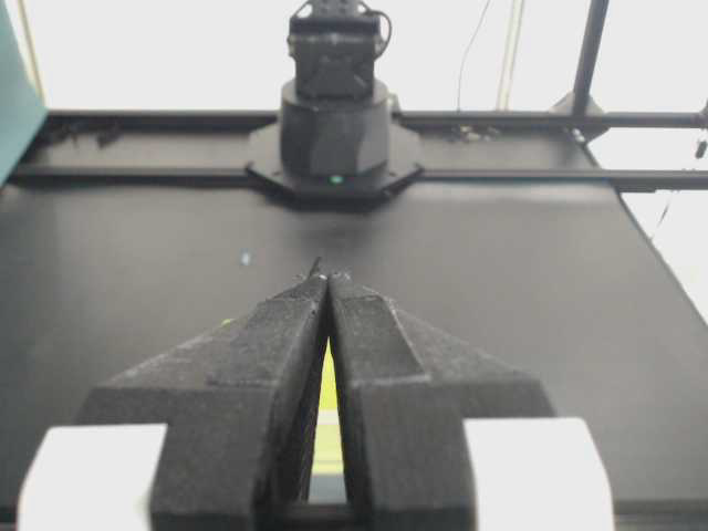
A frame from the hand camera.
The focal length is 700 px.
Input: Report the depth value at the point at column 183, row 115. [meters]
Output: 0.859 meters.
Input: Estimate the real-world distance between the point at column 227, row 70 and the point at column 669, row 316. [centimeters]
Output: 65.2 centimeters.
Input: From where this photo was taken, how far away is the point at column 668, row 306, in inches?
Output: 21.4 inches.
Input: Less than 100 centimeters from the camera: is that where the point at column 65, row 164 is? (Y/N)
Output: Y.
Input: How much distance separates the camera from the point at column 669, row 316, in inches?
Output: 21.0 inches.
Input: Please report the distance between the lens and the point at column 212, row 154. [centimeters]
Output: 79.4 centimeters.
